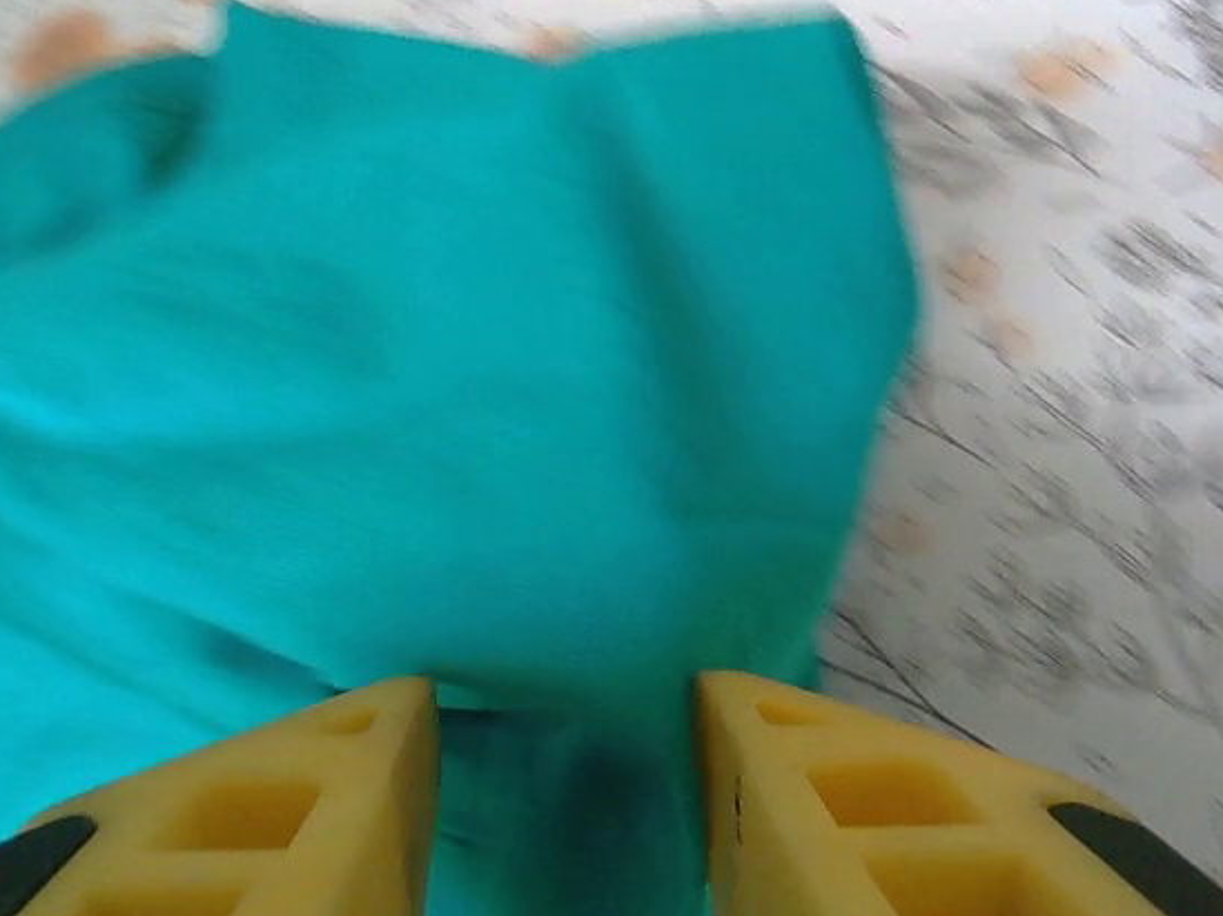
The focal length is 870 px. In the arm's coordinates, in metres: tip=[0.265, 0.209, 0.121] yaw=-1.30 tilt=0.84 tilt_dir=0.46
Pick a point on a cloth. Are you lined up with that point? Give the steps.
Cloth: at (348, 359)
Going straight down, the gripper lands at: (587, 715)
Offset right in the image: about -0.030 m
Offset up in the image: about 0.046 m
Image right, in the arm's axes = (cos(yaw), sin(yaw)) = (cos(-1.30), sin(-1.30)) = (0.267, -0.964)
Image up, in the arm's axes = (-sin(yaw), cos(yaw)) = (0.964, 0.267)
Move = offset right * image right + offset up * image up = -0.030 * (0.267, -0.964) + 0.046 * (0.964, 0.267) = (0.036, 0.041) m
New position = tip + move = (0.265, 0.209) + (0.036, 0.041) = (0.301, 0.250) m
Length of the move = sqrt(0.036^2 + 0.041^2) = 0.055 m
Lined up (within 0.02 m)? 0.055 >= 0.02, so no
